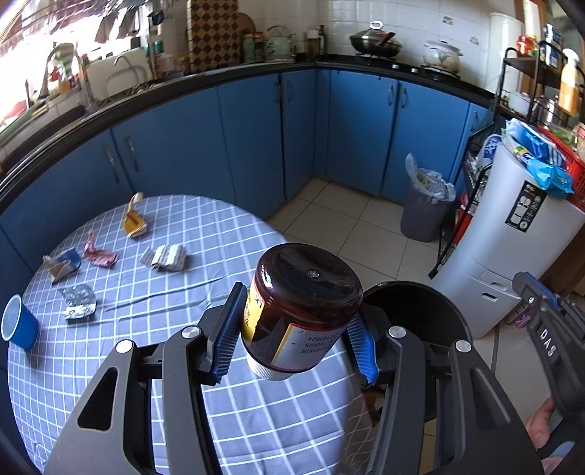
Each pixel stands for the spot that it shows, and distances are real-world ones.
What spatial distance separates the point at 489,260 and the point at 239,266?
69.0 centimetres

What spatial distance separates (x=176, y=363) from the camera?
5.9 cm

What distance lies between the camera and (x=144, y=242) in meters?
0.311

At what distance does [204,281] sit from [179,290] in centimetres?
3.4

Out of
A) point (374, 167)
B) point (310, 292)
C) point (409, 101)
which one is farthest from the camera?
point (374, 167)

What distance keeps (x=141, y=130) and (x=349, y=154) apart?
3.713 ft

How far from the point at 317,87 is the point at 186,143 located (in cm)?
87.7

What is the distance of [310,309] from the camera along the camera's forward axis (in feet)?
0.253

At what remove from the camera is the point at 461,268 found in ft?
2.031

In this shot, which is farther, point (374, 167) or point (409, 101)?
point (374, 167)

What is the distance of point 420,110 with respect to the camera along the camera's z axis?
909 millimetres

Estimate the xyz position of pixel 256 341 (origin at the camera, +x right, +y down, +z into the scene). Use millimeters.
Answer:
(-15, 44, 92)

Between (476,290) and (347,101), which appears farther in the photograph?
(347,101)

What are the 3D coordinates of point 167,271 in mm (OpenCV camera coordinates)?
(-165, 45, 275)

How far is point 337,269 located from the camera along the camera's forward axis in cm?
9.7

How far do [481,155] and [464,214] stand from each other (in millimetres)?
250

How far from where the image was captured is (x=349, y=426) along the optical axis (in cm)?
15.2

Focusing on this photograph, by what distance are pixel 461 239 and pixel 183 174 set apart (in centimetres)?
96.6

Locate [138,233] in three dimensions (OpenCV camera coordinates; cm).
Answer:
(-24.8, -0.6, 31.7)

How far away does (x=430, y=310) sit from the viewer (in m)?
0.337

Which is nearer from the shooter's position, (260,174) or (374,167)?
(260,174)

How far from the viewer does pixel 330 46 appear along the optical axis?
1.279m

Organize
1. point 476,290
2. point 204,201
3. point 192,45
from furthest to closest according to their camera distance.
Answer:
point 192,45, point 476,290, point 204,201
